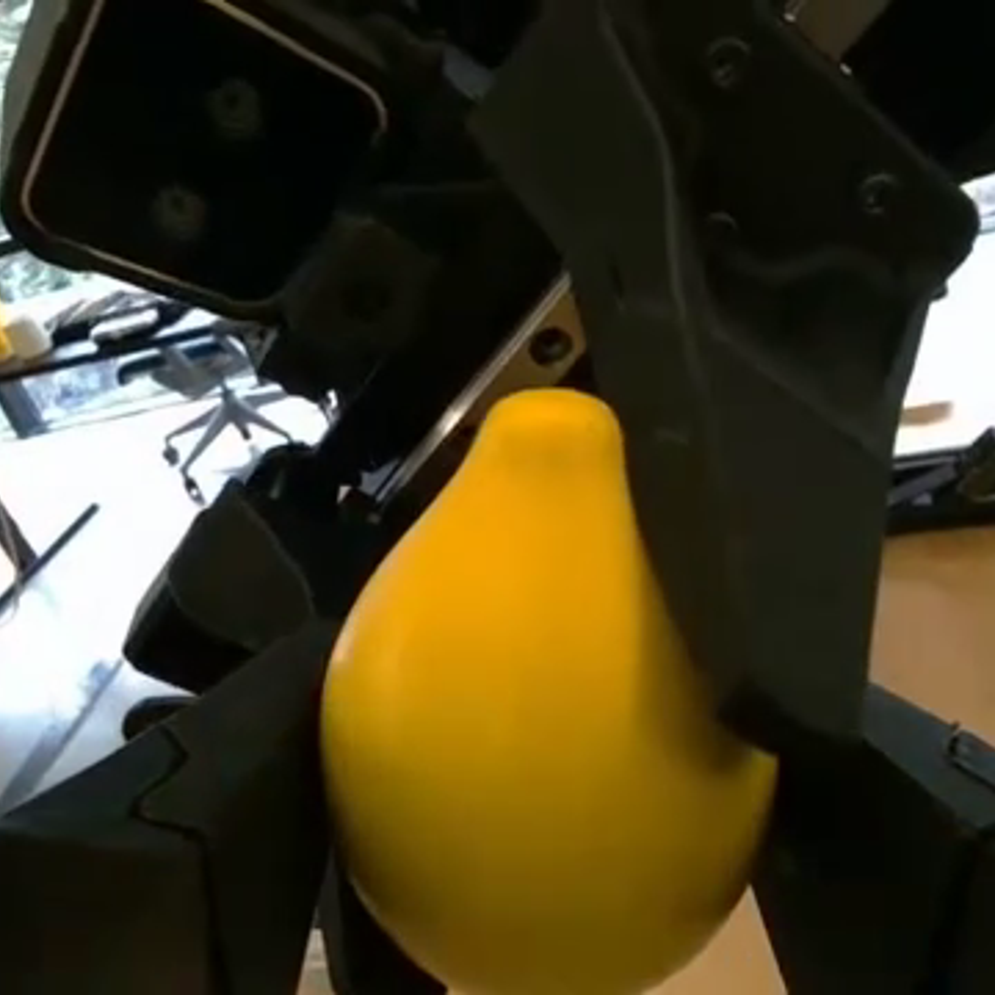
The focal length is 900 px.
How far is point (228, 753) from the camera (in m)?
0.071
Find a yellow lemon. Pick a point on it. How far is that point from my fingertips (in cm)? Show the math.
Where the fingertips would meet: at (533, 663), depth: about 11.0 cm
Yellow lemon: at (548, 791), depth: about 7.5 cm
Ahead = object depth - fingertip depth = 7.5 - 11.0 = -3.5 cm
Right of the fingertips: about -0.2 cm
Down from the fingertips: about 0.5 cm
Total distance = sqrt(ahead^2 + right^2 + down^2) = sqrt((-3.5)^2 + (-0.2)^2 + 0.5^2) = 3.5 cm
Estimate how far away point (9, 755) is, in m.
2.104
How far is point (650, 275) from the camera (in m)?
0.082
